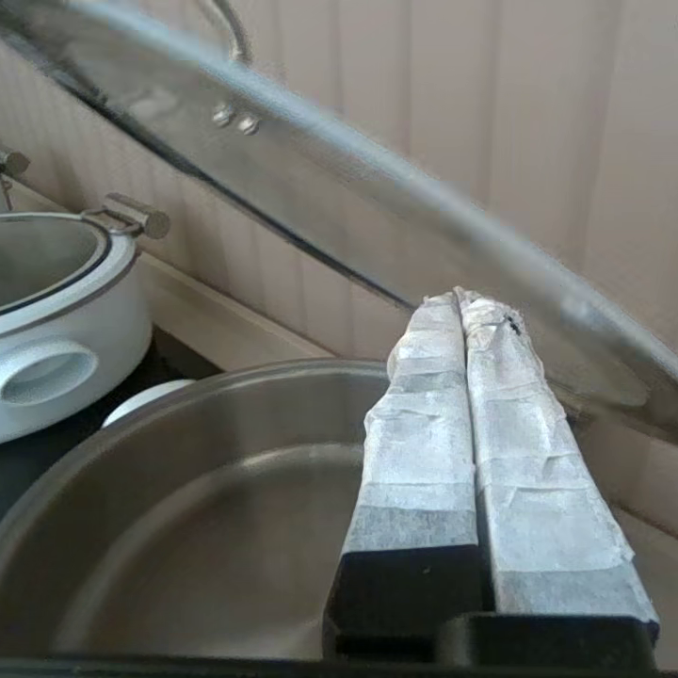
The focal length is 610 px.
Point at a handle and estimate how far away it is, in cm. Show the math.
Position in the image: (43, 370)
Endpoints: (30, 343), (55, 398)
Size in pixels = √((55 - 30)² + (398 - 343)²) = 60 px
Physical size ≈ 4.8 cm
Depth = focal length × physical size / size in pixels = 610 × 4.8 / 60 = 48.8 cm
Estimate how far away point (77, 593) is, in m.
0.34
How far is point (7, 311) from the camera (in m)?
0.48
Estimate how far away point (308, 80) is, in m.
0.47
